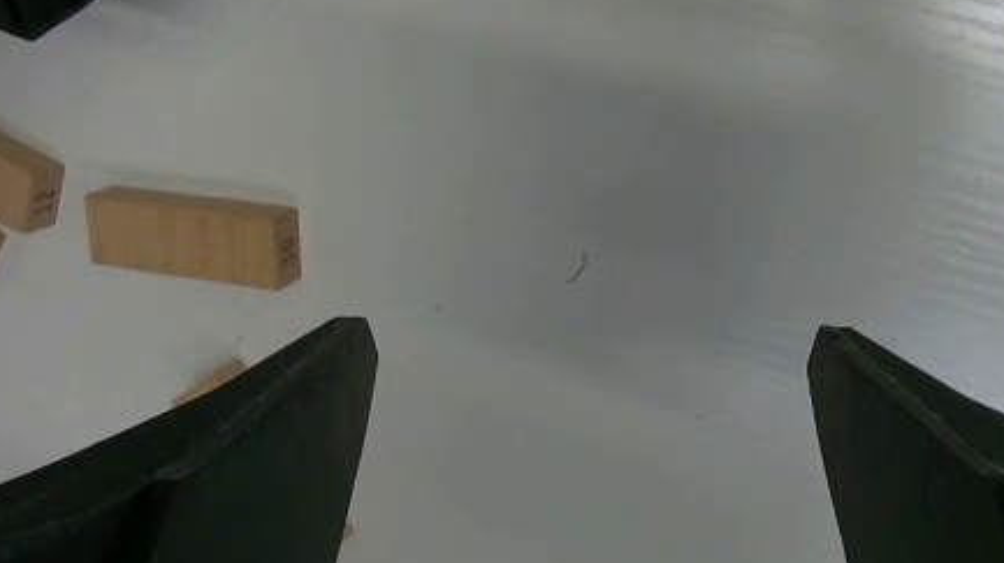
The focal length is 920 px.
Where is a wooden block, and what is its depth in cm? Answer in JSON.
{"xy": [149, 230], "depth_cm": 30.1}
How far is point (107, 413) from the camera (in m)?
0.345
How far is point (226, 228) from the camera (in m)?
0.292
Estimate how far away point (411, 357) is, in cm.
29.9
